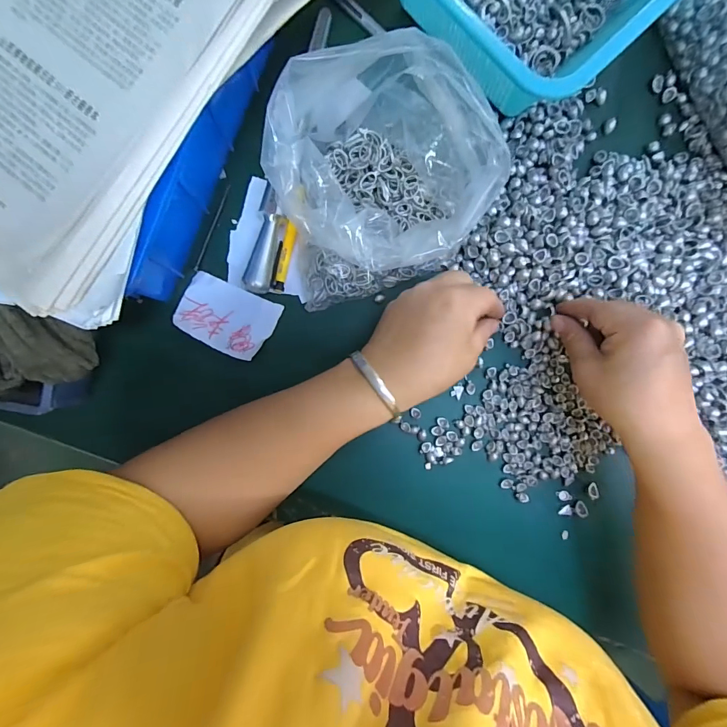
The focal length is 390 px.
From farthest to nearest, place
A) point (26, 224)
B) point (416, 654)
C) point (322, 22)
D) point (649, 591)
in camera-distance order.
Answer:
point (322, 22) → point (649, 591) → point (26, 224) → point (416, 654)

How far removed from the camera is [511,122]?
1.107 feet

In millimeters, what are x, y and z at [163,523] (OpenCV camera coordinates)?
(-107, 86, 209)

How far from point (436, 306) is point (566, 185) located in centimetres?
19.4

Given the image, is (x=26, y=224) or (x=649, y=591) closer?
(x=26, y=224)

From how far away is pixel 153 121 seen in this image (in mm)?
215

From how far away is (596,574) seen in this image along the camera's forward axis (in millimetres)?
336

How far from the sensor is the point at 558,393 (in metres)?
0.336

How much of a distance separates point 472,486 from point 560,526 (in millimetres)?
84

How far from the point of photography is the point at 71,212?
21.5 centimetres

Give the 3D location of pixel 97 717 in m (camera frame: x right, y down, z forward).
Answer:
(-0.076, 0.101, 0.112)

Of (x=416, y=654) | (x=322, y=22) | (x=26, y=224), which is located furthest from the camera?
(x=322, y=22)

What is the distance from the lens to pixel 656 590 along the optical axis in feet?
0.898

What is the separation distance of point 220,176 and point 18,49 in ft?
0.429

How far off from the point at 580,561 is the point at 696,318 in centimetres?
23.0

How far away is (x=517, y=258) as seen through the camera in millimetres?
328

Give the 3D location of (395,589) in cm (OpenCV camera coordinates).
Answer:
(1.7, 12.1, 21.0)

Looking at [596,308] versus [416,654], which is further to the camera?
[596,308]

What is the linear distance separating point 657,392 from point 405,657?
22.1 centimetres

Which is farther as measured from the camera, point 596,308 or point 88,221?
point 596,308

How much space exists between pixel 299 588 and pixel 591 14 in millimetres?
493

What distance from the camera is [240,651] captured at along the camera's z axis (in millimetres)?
139

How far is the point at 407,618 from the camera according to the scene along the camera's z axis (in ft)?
0.665
